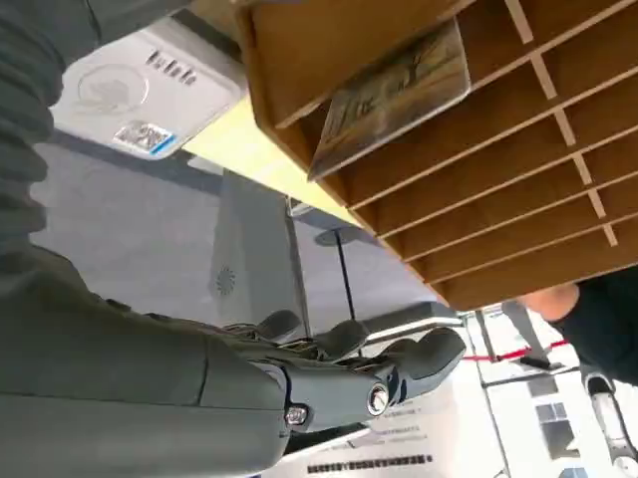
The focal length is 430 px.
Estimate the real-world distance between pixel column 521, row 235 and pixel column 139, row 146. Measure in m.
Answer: Approximately 0.208 m.
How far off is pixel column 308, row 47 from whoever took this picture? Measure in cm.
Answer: Close to 17.4 cm.
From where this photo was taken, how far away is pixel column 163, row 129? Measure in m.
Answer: 0.226 m from the camera.
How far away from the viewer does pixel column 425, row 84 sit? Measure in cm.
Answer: Depth: 13.0 cm.
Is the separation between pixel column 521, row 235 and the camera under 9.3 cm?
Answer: No
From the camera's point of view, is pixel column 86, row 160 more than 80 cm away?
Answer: Yes
